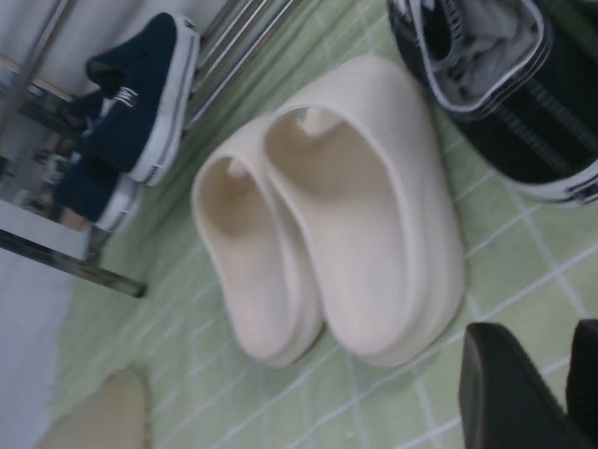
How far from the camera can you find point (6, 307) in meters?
1.031

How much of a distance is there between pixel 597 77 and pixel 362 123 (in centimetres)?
13.5

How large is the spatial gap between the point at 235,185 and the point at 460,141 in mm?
216

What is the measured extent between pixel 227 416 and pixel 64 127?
529mm

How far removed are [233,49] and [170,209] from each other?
23.8 cm

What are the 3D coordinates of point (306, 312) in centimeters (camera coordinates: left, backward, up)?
(-0.5, -38.1, -6.0)

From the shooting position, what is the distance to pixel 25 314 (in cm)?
104.5

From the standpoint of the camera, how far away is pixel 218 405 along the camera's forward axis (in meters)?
0.486

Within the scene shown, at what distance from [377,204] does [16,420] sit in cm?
92.4

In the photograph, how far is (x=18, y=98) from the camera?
22.00 inches

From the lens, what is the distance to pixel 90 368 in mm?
836

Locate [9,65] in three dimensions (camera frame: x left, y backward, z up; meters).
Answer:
(0.387, -0.774, 0.213)

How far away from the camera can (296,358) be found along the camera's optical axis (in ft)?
1.309

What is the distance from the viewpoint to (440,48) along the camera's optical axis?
0.867 ft

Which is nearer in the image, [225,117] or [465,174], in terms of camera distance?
[465,174]

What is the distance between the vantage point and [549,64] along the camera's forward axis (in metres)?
0.222

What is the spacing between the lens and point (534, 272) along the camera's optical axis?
27.4 centimetres

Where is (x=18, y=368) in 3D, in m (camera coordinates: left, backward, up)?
(0.504, -1.030, -0.259)

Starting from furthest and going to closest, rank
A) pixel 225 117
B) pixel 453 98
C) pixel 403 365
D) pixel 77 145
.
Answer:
pixel 225 117
pixel 77 145
pixel 403 365
pixel 453 98

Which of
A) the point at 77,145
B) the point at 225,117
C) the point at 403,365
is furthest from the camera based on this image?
the point at 225,117

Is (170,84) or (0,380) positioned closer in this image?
(170,84)

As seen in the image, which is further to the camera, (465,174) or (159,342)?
(159,342)

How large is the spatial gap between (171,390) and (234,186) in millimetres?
228
